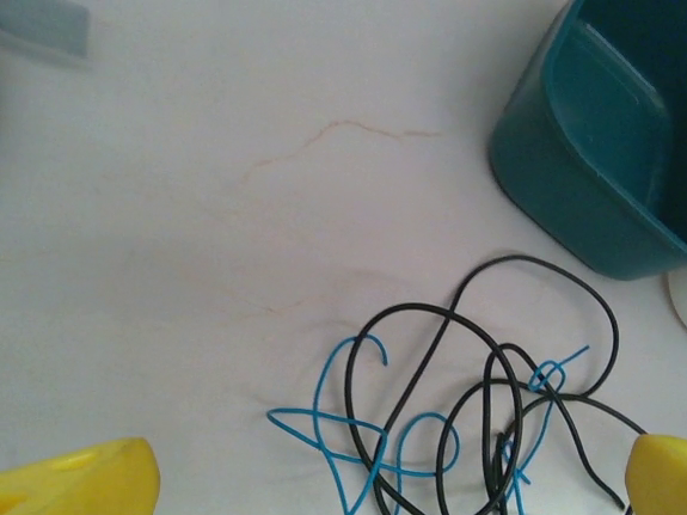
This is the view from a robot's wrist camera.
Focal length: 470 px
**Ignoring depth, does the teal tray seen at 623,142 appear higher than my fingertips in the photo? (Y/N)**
Y

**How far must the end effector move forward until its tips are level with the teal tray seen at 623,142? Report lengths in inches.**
12.3 in

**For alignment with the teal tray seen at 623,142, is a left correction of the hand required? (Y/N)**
N

